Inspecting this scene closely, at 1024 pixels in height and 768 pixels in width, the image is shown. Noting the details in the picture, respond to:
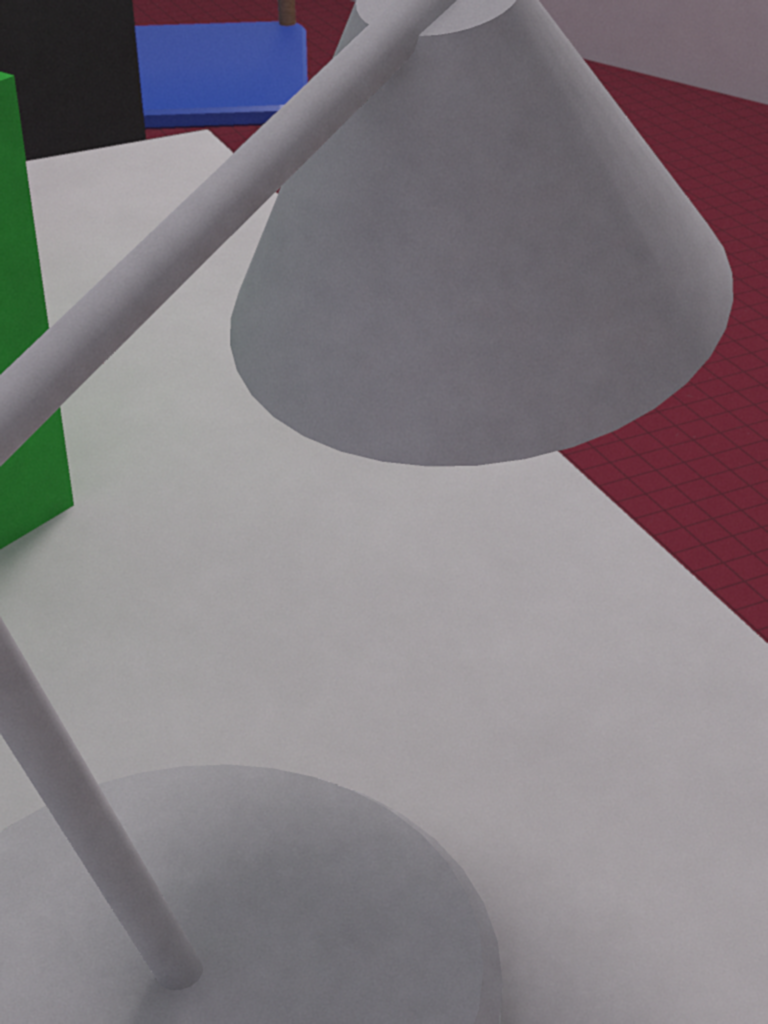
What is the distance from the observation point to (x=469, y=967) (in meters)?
0.433

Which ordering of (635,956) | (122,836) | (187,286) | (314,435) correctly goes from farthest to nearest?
(187,286)
(635,956)
(314,435)
(122,836)

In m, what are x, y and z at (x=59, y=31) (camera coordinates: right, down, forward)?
(-0.212, -0.314, 1.105)

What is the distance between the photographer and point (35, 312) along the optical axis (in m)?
0.605

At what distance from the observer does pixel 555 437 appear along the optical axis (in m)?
0.415

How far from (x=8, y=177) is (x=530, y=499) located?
22.8 cm

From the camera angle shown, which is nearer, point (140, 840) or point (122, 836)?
point (122, 836)

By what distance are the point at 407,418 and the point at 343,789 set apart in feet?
0.420

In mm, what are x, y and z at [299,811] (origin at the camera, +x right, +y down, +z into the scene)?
(-24, 86, 482)

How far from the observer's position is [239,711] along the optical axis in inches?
21.59

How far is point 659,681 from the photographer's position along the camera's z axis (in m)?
0.557

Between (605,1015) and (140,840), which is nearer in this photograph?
(605,1015)

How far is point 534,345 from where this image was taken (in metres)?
0.409

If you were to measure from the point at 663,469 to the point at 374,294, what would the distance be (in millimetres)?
2099

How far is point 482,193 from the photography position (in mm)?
399

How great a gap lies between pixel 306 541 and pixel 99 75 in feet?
1.993

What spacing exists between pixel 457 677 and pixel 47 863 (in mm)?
156

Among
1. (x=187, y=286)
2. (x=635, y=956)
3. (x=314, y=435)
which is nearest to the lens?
(x=314, y=435)

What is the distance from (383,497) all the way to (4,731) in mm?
325

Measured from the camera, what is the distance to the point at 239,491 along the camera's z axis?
661 millimetres

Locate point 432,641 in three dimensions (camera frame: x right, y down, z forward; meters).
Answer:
(0.017, 0.044, 0.578)

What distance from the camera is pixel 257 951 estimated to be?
439mm
